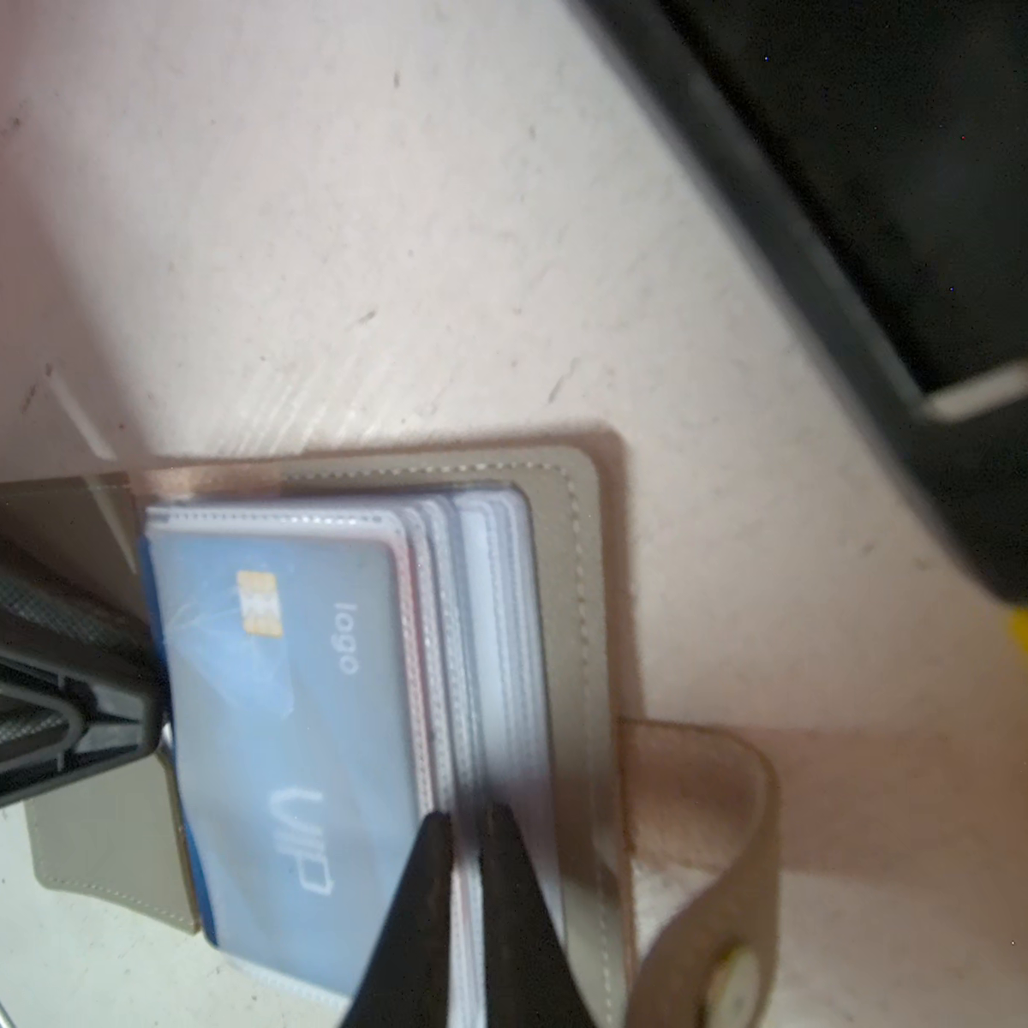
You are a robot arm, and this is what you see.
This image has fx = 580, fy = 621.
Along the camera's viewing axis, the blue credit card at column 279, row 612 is 10 cm out.
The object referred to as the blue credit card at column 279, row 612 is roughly 9 cm long.
